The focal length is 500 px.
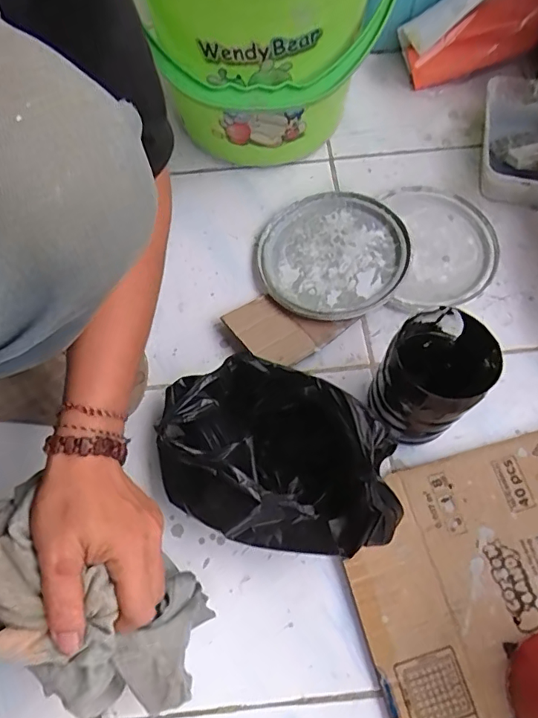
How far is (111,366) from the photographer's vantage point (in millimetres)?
345

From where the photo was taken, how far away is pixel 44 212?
178 mm

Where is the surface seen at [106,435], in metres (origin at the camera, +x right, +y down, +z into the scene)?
(-0.111, 0.053, 0.340)

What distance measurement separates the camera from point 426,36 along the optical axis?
69.8 centimetres

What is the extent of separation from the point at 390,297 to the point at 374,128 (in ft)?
1.028

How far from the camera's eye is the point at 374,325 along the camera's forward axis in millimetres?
582

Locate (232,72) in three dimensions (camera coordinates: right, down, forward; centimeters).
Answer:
(-3.8, -30.4, 52.7)

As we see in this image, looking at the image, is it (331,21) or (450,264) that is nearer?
(331,21)

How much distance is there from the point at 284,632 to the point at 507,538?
8.97 inches

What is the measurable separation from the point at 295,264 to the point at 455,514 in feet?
1.067

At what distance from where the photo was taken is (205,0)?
48.9 centimetres

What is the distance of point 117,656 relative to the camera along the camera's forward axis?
0.327 metres

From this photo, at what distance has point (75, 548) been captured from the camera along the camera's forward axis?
30.3cm

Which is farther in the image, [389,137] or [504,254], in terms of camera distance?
[389,137]

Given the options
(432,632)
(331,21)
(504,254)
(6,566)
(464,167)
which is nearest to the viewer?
(6,566)

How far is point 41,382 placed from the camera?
1.544 ft

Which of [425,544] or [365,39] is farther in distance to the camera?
[365,39]

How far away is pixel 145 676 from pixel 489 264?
54.1 centimetres

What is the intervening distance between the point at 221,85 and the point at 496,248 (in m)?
0.373

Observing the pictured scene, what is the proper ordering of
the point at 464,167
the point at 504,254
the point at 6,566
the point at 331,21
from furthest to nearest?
1. the point at 464,167
2. the point at 504,254
3. the point at 331,21
4. the point at 6,566

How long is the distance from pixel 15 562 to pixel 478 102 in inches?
31.12

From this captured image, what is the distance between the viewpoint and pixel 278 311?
57.3 cm

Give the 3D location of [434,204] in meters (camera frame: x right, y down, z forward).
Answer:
(0.213, -0.198, 0.639)
